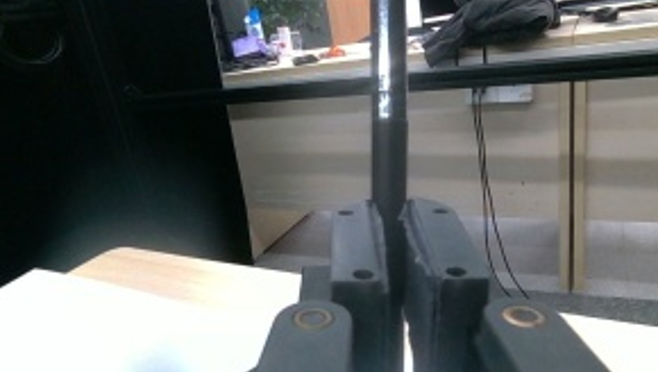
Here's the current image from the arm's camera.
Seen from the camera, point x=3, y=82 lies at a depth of 1.3 metres.
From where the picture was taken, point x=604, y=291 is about 1.4 metres away.
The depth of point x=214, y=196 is 1.4 metres.
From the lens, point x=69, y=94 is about 1.5 metres away.
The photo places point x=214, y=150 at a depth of 1.4 metres.
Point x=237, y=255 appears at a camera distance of 1.5 metres.
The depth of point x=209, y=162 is 1.4 metres.
